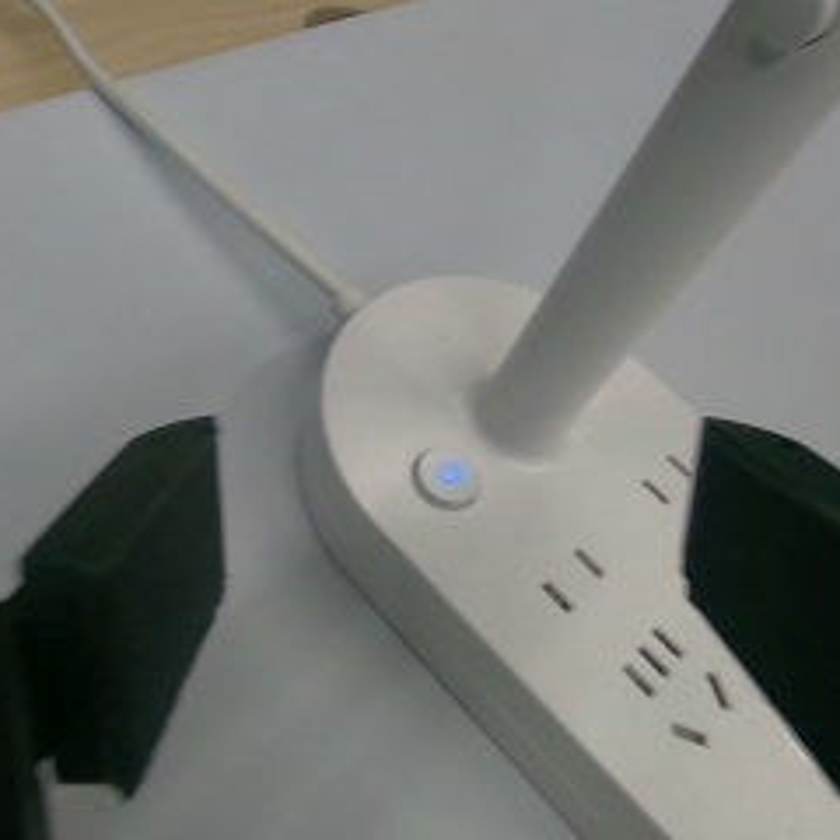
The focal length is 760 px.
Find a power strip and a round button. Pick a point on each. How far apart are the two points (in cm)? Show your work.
Power strip: at (509, 554), depth ≈ 17.1 cm
Round button: at (446, 481), depth ≈ 17.4 cm
Offset in the image plane ≈ 2.1 cm
Depth offset = 17.4 - 17.1 = 0.3 cm
Straight-line distance = sqrt(offset in the image plane^2 + depth offset^2) = sqrt(2.1^2 + 0.3^2) = 2.1 cm
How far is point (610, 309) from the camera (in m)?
0.146
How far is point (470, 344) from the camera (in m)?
0.202
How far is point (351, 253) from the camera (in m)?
0.253
